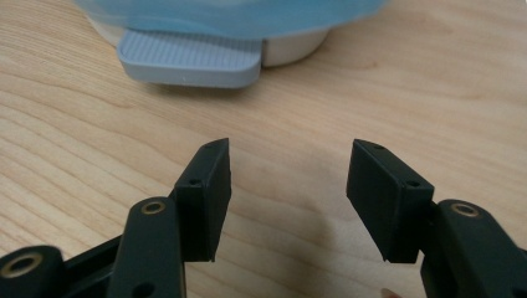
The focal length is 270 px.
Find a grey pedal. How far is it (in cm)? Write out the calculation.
Position in the image: (189, 58)
Edges: (119, 54), (260, 65)
Size in pixels = √((260 - 119)² + (65 - 54)²) = 141 px
Real size ≈ 6.3 cm
Distance from the camera = focal length × real size / size in pixels = 270 × 6.3 / 141 = 12.1 cm
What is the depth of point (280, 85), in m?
0.162
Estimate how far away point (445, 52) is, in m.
0.186
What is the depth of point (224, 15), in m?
0.114
